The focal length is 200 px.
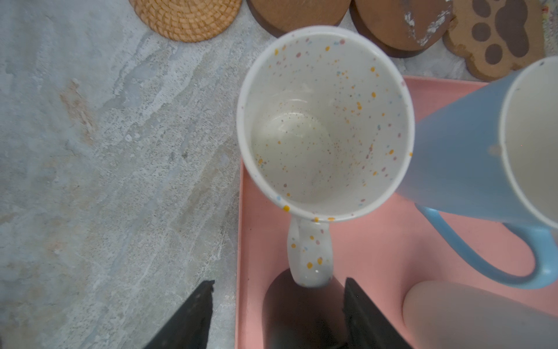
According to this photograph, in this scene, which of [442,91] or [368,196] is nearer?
[368,196]

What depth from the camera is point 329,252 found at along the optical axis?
3.98 inches

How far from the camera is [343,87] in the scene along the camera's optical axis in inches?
4.86

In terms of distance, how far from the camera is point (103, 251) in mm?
169

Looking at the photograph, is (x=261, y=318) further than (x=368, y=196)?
Yes

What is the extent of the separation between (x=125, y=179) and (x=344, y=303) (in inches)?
7.61

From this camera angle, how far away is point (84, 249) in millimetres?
168

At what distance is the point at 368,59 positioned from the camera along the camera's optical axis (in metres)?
0.099

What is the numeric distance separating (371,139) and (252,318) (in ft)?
0.560

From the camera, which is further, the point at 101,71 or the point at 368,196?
the point at 101,71

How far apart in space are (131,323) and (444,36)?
1.334ft

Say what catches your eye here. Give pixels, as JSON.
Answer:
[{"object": "speckled cream mug", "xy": [323, 121]}]

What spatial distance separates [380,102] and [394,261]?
0.155m

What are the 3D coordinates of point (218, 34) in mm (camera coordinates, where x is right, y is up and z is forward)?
(-54, 128, 186)

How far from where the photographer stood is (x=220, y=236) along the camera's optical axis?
0.588 feet

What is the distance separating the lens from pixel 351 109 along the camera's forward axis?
0.132m

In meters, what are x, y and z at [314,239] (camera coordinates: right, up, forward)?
(0.020, -0.030, 0.101)

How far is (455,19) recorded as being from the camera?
0.212 m
